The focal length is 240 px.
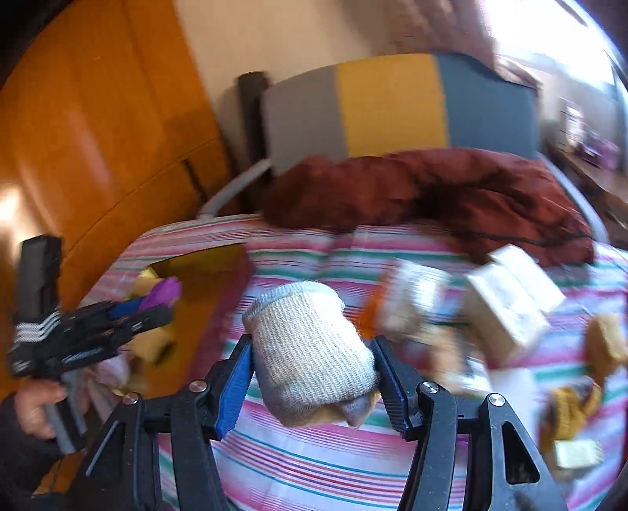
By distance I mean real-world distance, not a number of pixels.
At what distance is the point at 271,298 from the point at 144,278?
41.2 cm

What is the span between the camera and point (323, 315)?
0.374 feet

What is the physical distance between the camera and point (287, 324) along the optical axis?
0.365 ft

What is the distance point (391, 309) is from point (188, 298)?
34.2cm

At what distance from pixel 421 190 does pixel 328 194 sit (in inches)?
5.86

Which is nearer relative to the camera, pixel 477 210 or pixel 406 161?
pixel 477 210

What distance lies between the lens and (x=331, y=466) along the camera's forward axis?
161mm

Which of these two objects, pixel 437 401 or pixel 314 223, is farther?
pixel 314 223

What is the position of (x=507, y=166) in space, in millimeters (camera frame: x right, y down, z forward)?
(300, -169, 254)

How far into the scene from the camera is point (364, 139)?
773mm

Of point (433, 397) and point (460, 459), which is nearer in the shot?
point (433, 397)

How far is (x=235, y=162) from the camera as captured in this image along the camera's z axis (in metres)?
1.412

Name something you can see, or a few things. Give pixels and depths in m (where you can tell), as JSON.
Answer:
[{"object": "dark red blanket", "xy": [432, 189], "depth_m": 0.328}, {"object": "striped cloth", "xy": [353, 452], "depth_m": 0.167}, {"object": "orange wooden cabinet", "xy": [98, 118]}, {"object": "rolled beige knit sock", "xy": [310, 346], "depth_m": 0.104}]

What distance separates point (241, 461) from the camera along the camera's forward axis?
17.6cm

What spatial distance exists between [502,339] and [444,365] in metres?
0.067

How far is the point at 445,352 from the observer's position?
189 mm

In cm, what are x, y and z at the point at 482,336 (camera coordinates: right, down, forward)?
(17.7, 6.4, 20.2)

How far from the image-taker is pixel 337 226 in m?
0.386
